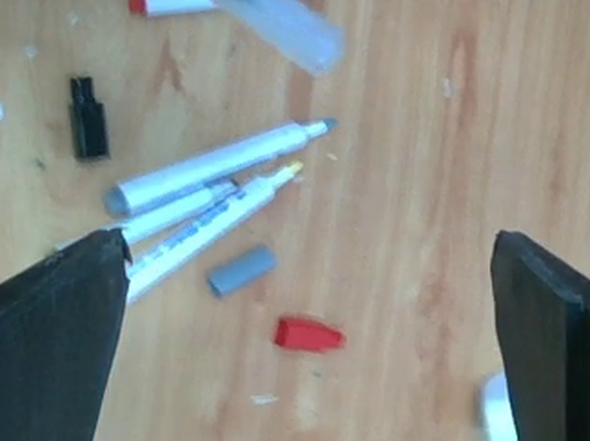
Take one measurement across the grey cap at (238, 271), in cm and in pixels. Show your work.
Actual size ≈ 3.1 cm
Edges: (212, 286), (272, 254)
Size in pixels = sqrt((272 - 212)^2 + (286 - 254)^2) = 68 px
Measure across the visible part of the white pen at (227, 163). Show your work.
Actual size ≈ 10.8 cm
Edges: (106, 206), (330, 127)
Size in pixels = sqrt((330 - 106)^2 + (206 - 127)^2) = 238 px
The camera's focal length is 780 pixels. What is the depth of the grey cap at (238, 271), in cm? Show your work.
Depth = focal length * actual size / size in pixels = 780 * 3.1 / 68 = 35.6 cm
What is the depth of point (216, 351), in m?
0.353
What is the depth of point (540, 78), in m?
0.442
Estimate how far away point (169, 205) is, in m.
0.330
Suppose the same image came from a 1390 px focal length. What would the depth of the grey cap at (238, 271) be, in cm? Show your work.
Depth = focal length * actual size / size in pixels = 1390 * 3.1 / 68 = 63.4 cm
